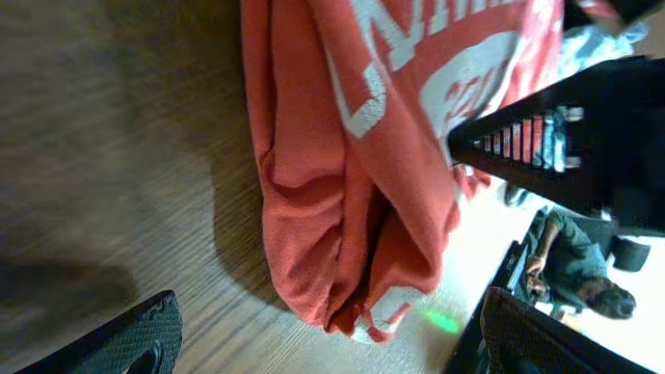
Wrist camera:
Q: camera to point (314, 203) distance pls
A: 115 mm
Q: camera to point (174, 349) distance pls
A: 92 mm
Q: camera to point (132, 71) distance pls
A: 83 mm
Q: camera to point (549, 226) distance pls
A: 2344 mm
